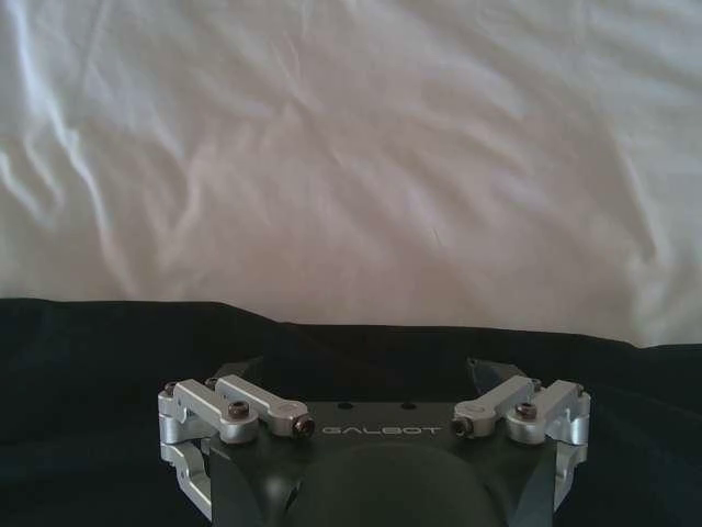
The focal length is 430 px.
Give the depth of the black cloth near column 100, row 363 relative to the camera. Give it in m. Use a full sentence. Looking through the camera, the black cloth near column 100, row 363 is about 0.236 meters away.
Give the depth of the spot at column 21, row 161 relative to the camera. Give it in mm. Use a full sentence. The estimated depth of the spot at column 21, row 161 from the camera is 329 millimeters.
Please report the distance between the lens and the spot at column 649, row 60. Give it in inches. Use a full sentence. The distance from the camera to the spot at column 649, row 60 is 11.8 inches.
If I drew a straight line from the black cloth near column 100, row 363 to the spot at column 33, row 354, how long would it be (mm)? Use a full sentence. A straight line from the black cloth near column 100, row 363 to the spot at column 33, row 354 would be 44 millimeters long.
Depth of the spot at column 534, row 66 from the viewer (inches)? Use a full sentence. Seen from the camera, the spot at column 534, row 66 lies at a depth of 12.4 inches.
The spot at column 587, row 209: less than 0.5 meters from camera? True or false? True.
